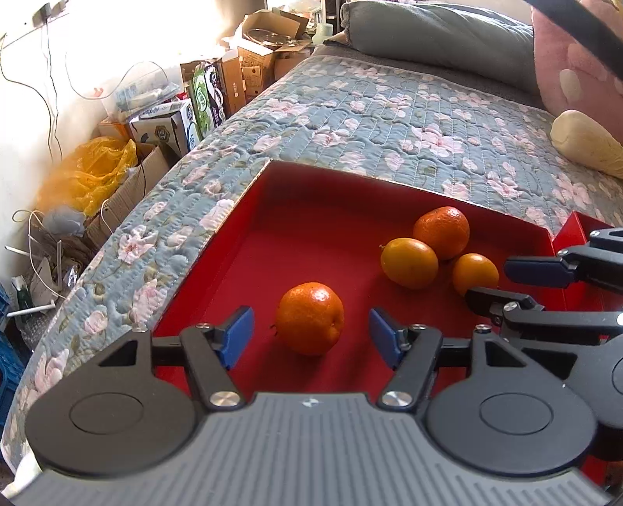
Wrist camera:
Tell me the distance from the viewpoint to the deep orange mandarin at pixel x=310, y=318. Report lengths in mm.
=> 139 mm
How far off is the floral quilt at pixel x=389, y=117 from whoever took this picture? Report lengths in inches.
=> 13.6 in
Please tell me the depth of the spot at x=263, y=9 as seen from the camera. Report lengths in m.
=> 1.474 m
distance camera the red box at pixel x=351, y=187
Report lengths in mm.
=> 221 mm
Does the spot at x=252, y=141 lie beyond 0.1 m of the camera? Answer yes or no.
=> yes
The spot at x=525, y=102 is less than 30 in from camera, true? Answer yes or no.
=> yes
